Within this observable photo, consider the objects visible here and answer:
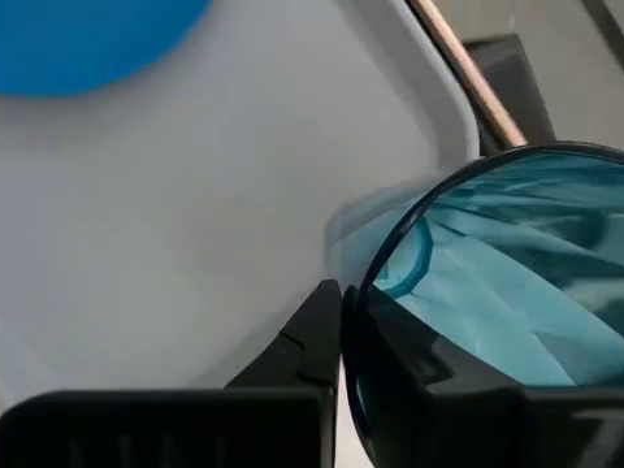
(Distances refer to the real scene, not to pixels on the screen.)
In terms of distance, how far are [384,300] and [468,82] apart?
0.276m

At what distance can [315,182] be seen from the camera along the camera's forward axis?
0.990 ft

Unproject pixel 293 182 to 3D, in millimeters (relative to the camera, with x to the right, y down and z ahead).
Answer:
(-13, -36, 299)

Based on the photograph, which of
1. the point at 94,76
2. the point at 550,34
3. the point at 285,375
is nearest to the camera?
the point at 285,375

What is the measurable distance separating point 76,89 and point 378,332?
0.264 m

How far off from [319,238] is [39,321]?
189 mm

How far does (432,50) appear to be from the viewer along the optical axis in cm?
30.1

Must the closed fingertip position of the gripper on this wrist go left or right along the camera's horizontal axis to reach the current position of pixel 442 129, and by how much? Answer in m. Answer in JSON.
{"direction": "right", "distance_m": 0.087}

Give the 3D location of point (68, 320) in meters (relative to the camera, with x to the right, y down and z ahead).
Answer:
(-0.156, 0.055, 0.271)

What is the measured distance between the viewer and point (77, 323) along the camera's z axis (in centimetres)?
27.2

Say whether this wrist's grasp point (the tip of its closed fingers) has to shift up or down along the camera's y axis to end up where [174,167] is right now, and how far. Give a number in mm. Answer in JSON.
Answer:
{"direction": "up", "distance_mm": 63}

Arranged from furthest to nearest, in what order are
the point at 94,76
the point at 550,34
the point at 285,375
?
the point at 550,34
the point at 94,76
the point at 285,375

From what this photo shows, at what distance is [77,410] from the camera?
0.113ft

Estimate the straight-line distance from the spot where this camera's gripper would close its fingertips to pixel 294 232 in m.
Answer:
0.193

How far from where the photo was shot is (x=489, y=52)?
12.86 inches

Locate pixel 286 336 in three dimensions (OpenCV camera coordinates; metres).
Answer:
(-0.004, 0.018, 0.074)

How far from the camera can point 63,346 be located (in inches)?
10.63

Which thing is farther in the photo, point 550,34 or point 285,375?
point 550,34

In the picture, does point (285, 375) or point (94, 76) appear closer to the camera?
point (285, 375)

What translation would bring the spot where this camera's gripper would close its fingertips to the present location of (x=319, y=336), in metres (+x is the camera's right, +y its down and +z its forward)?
(-0.010, 0.000, -0.036)

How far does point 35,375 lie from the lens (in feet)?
0.877

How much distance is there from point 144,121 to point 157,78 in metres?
0.030

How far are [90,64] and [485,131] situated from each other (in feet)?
0.903

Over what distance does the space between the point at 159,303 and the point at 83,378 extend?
0.067 metres

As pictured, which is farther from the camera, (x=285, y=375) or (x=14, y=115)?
(x=14, y=115)

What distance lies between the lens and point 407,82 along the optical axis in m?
0.314

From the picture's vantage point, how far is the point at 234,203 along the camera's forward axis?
291 mm
